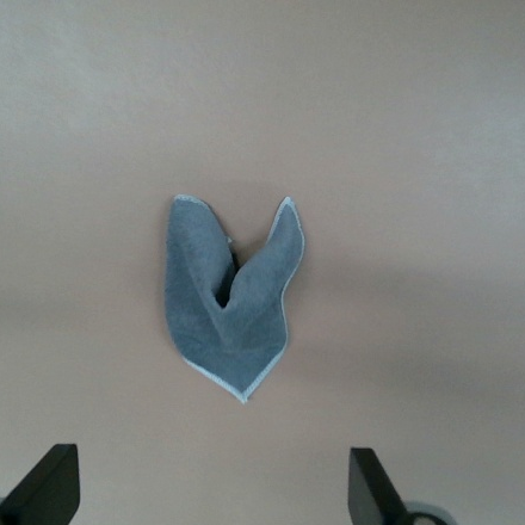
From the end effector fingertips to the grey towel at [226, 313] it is 8.8 inches.
